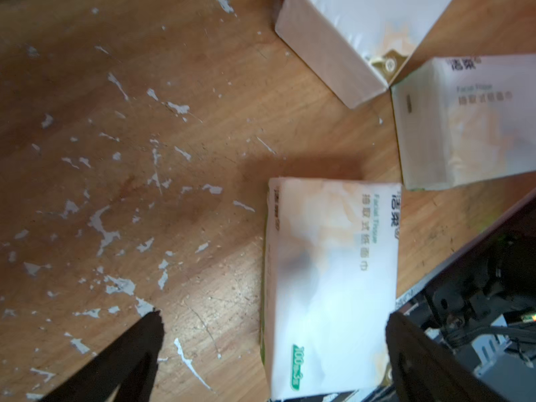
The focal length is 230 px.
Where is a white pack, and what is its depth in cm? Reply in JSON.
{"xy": [487, 113], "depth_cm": 17.1}
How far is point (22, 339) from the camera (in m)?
0.161
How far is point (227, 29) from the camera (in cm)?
18.4
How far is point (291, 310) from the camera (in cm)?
14.7
